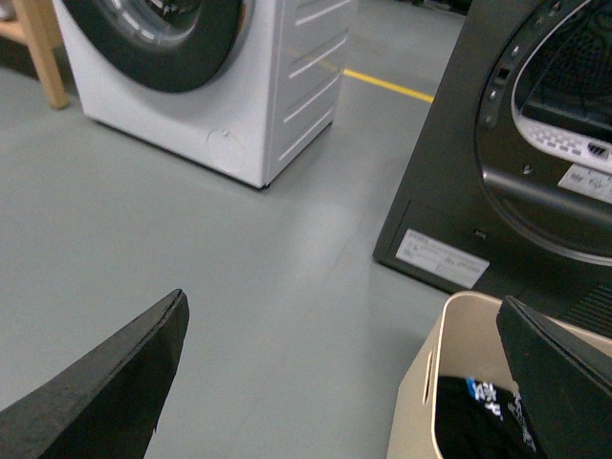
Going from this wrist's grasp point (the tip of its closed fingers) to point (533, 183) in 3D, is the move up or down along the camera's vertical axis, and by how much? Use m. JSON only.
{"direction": "up", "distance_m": 0.103}

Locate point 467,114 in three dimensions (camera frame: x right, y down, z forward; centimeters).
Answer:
(25.3, -18.9, 59.4)

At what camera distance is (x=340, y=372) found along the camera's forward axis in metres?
0.666

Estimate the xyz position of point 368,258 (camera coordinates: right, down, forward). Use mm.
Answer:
(148, 55, 901)

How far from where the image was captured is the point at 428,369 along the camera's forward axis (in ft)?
1.587

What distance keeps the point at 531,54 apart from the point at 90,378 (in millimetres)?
633

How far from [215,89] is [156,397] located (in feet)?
2.831

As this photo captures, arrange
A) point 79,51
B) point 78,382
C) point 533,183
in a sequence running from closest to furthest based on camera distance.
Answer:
point 78,382 → point 533,183 → point 79,51

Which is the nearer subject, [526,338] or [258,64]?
[526,338]

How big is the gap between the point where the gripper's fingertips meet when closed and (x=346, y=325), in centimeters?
66.6

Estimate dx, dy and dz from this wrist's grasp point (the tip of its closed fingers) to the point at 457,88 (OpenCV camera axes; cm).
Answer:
(22.1, -24.2, 47.6)

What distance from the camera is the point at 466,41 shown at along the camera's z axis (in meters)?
0.535

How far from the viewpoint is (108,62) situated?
933 mm

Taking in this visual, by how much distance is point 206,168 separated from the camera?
106.8cm

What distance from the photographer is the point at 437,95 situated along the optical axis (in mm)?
598

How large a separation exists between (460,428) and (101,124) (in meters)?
1.210

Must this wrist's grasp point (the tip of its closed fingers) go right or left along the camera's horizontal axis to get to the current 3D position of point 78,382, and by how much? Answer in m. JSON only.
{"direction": "left", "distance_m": 0.049}

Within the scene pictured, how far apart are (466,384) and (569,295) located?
27.2 cm

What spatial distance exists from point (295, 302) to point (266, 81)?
459 mm

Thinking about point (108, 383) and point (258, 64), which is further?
point (258, 64)

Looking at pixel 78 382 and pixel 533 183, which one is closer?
pixel 78 382

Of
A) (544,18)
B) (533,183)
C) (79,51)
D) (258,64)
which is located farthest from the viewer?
(79,51)

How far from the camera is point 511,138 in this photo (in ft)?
1.942

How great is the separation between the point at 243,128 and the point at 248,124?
1.9 centimetres

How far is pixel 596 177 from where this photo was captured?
22.64 inches

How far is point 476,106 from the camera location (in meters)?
0.579

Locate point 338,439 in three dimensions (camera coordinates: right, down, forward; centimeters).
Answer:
(5.0, 31.5, 58.5)
